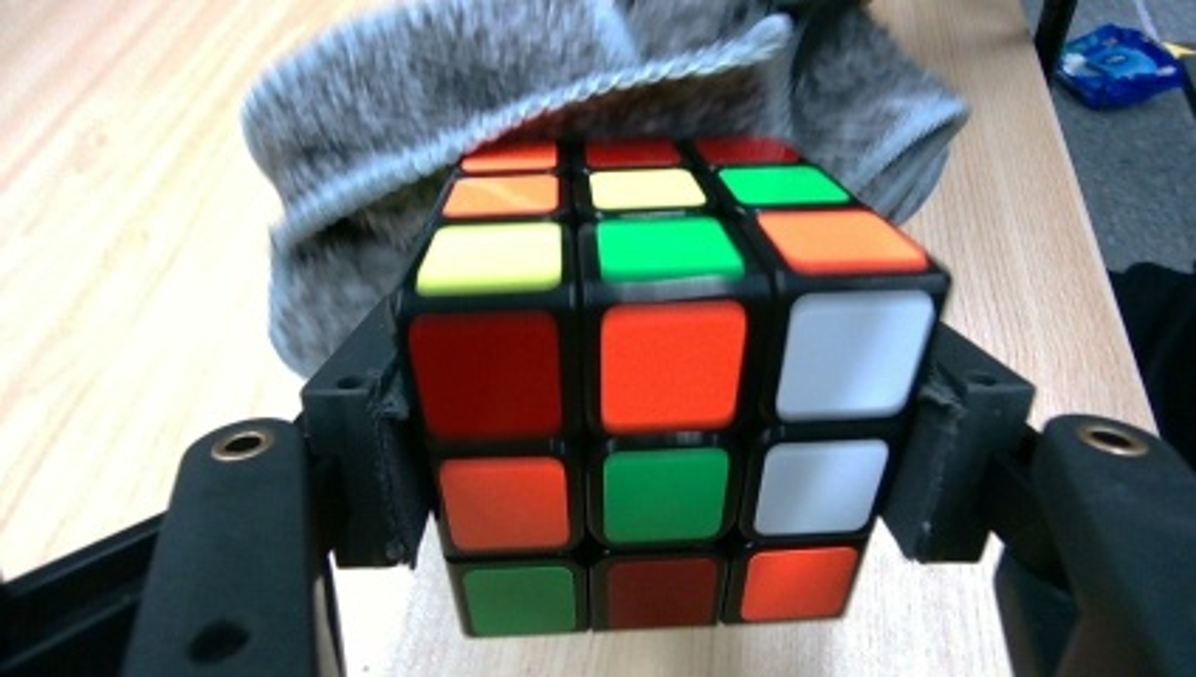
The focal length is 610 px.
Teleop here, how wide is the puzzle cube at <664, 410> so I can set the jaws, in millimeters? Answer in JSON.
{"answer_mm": 60}

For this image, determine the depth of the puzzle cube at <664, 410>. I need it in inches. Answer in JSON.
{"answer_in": 2.9}

